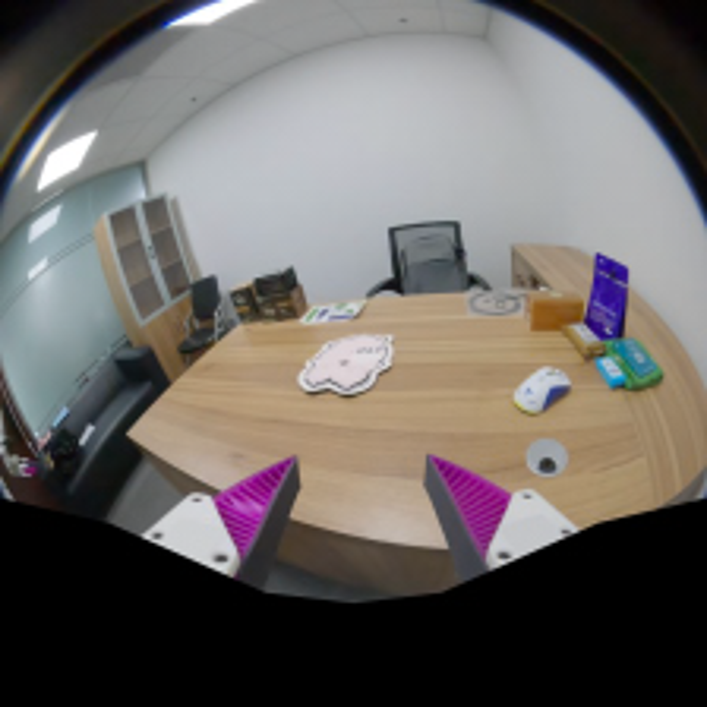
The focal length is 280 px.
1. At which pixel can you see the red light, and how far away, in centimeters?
No red light in view, so I can't say.
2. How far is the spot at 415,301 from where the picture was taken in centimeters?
I'd say 83.0 centimeters.
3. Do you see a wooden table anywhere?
Yes
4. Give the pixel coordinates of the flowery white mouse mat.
342,367
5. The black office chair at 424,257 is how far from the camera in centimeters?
That's 134.3 centimeters.
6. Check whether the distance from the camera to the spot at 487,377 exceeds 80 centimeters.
No
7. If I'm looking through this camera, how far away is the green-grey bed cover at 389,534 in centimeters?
The camera can't see the green-grey bed cover from here.
